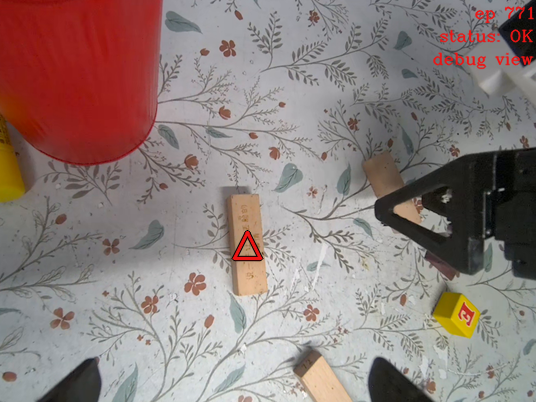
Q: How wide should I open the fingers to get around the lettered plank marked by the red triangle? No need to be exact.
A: 3 cm
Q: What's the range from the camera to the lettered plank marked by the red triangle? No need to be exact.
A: 22 cm
